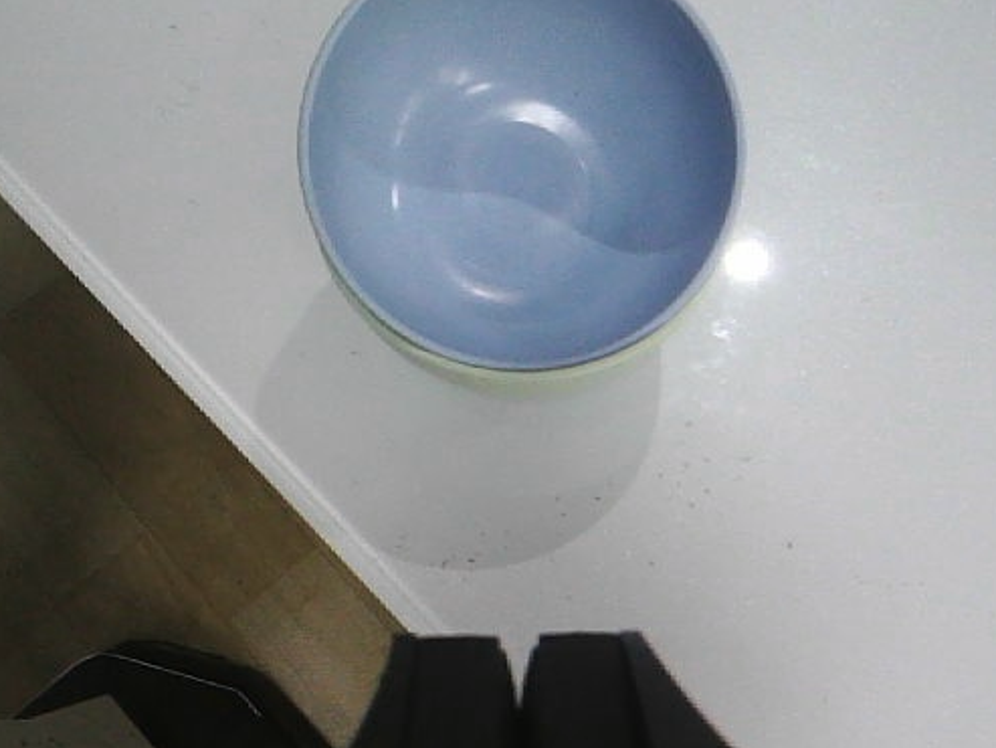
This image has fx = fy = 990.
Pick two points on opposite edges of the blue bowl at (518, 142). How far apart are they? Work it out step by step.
True span ≈ 13.3 cm
Opposite edges: (302, 174), (734, 174)
Apparent span = 734 − 302 = 432 px
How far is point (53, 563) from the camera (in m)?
1.07
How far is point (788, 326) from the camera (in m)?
0.37
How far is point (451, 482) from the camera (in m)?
0.35
